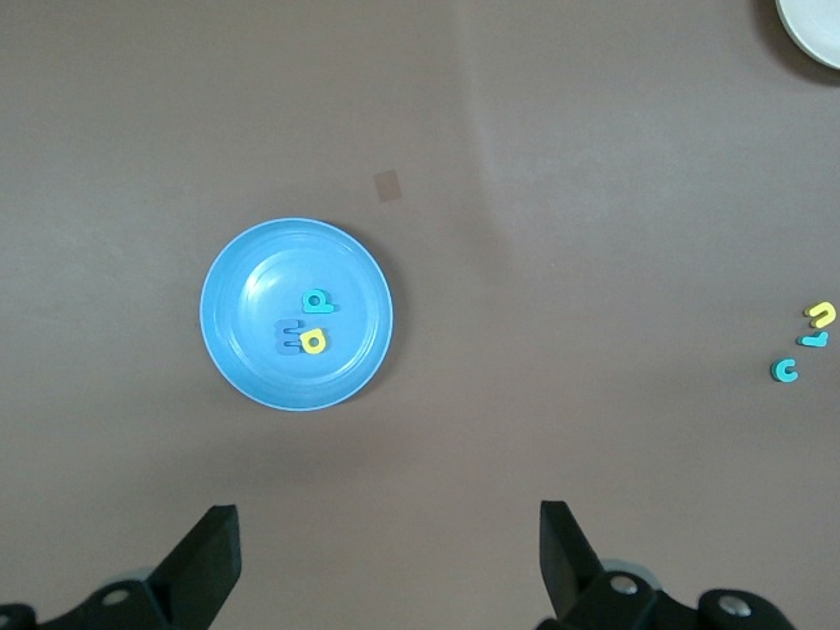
**For the blue plate located at (x=250, y=327), what's the left/right correction for the gripper? Reply in plain English.**
With respect to the gripper tips, the lateral displacement of the blue plate located at (x=250, y=327) is 17.5 centimeters to the left.

**how far is the blue plate located at (x=250, y=327) off the gripper line vertically in the hand cam
Reply in plain English.**
In the wrist camera image, the vertical offset of the blue plate located at (x=250, y=327) from the gripper's pointing line is 2.2 centimeters up.

**Measured only along the gripper's pointing direction, how far away from the fingertips is the blue plate located at (x=250, y=327)? Reply in plain English.**
Only counting the approach direction, the blue plate located at (x=250, y=327) is forward of the fingertip plane by 37.7 centimeters.

